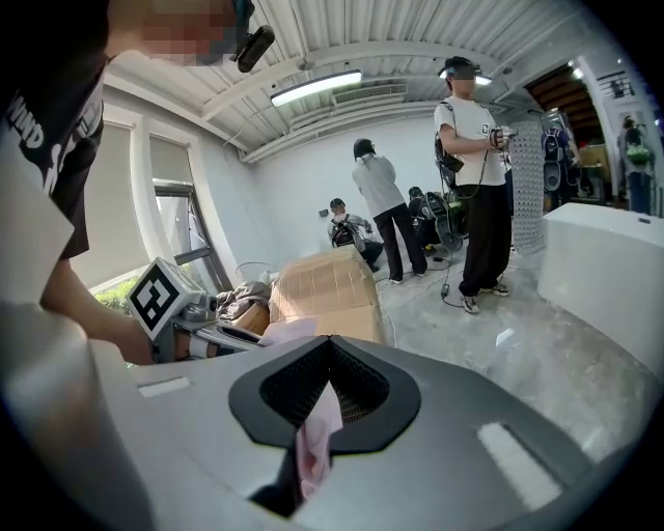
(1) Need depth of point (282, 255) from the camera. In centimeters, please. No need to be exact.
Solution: 304 cm
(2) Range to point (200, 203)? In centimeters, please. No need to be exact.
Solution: 152 cm
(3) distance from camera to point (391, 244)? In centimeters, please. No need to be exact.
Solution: 147 cm
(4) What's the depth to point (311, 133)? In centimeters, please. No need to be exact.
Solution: 219 cm
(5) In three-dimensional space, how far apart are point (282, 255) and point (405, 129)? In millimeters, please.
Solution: 3458 mm
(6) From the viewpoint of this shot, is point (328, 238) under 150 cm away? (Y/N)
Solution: N
